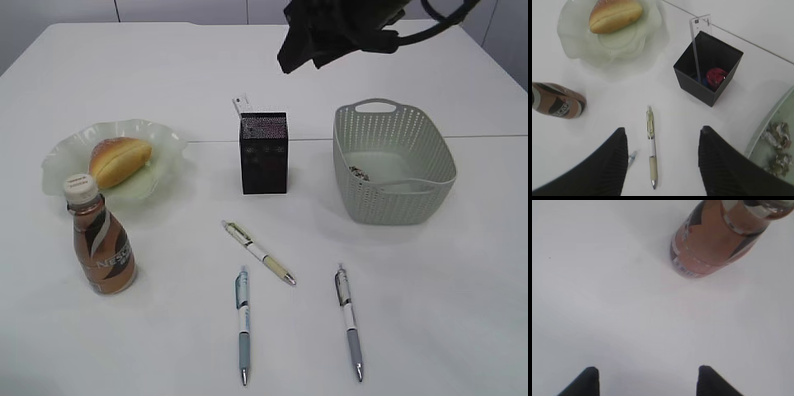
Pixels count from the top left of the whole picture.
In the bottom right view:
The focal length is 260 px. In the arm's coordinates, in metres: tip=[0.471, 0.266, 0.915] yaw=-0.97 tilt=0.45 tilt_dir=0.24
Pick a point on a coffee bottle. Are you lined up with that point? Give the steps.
Coffee bottle: pixel (712, 239)
Spot straight below the gripper: (622, 355)
Gap right in the picture ≈ 0.057 m
Gap up in the picture ≈ 0.094 m
Picture right, in the arm's axes = (cos(yaw), sin(yaw)) = (cos(-0.97), sin(-0.97)) = (0.565, -0.825)
Picture up, in the arm's axes = (-sin(yaw), cos(yaw)) = (0.825, 0.565)
Move = gap right × picture right + gap up × picture up = 0.057 × (0.565, -0.825) + 0.094 × (0.825, 0.565) = (0.110, 0.006) m
Target = tip + move = (0.471, 0.266) + (0.110, 0.006) = (0.581, 0.272) m
Distance to move = √(0.110² + 0.006²) = 0.110 m
Lined up (within 0.02 m)? 0.110 ≥ 0.02, so no
